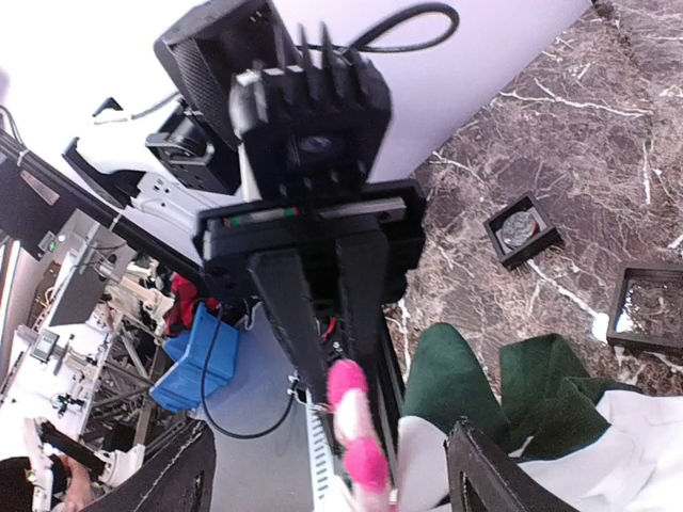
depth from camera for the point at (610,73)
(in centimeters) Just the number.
35.4
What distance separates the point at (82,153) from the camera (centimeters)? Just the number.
34.1
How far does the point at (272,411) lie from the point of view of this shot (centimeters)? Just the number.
53.3
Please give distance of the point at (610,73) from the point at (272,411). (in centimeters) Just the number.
70.7
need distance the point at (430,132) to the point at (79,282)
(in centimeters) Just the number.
89.9
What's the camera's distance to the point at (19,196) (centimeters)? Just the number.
60.3
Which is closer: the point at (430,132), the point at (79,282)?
point at (430,132)
